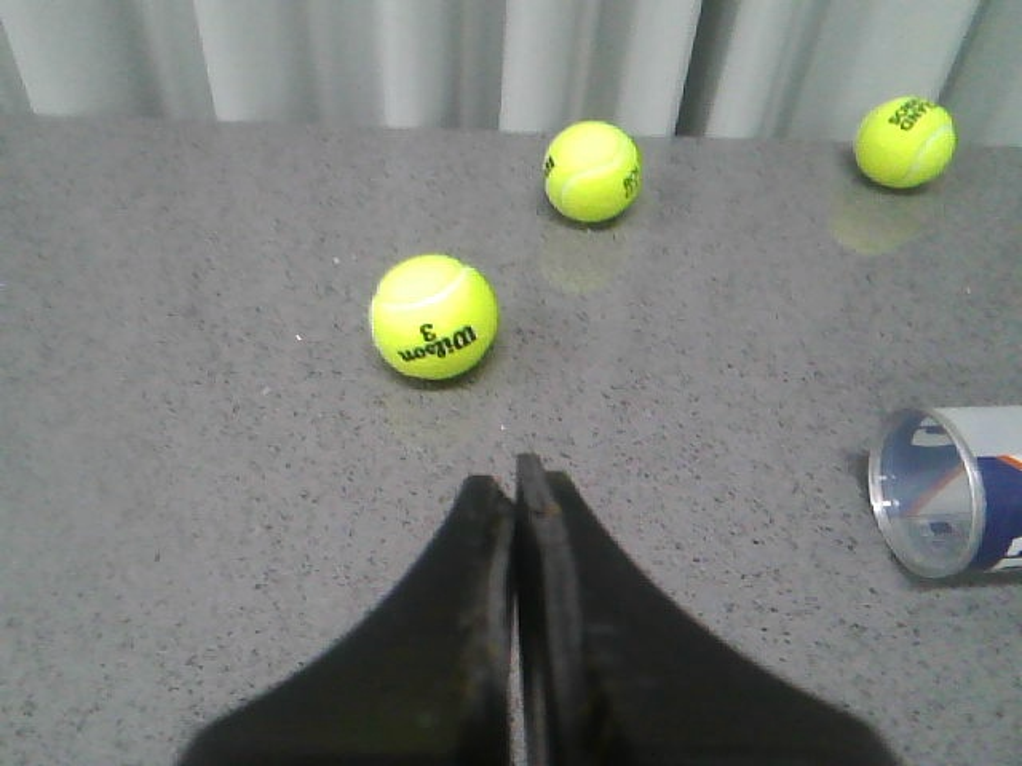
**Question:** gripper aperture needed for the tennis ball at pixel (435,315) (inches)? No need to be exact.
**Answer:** I'd put it at 3 inches.

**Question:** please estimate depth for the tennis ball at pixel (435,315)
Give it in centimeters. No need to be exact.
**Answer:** Estimated at 39 centimeters.

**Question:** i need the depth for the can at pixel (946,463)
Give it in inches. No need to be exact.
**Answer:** Estimated at 15 inches.

